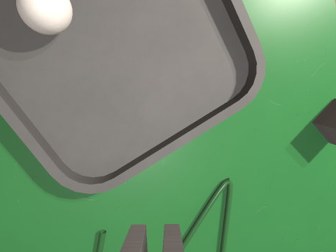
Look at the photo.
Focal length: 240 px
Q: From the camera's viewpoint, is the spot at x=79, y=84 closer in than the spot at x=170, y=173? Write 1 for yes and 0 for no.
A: 1
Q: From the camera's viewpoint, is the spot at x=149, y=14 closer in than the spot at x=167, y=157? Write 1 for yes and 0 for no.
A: 1
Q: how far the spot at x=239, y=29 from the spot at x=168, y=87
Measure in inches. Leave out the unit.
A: 2.9
